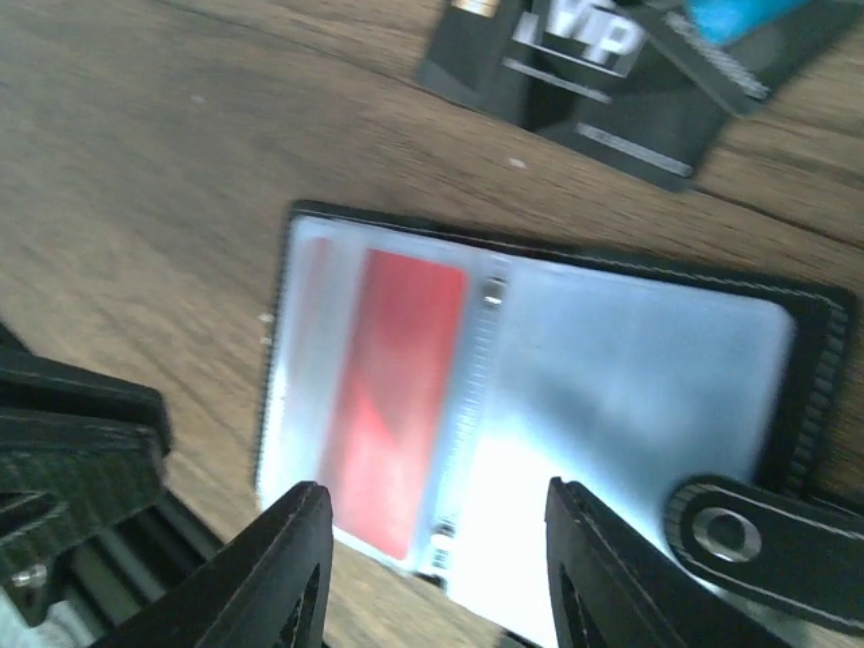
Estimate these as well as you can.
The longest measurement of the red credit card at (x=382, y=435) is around 9 centimetres.
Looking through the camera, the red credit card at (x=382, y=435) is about 15 centimetres away.
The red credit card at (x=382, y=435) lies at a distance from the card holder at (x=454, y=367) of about 3 centimetres.
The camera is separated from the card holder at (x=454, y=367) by 14 centimetres.
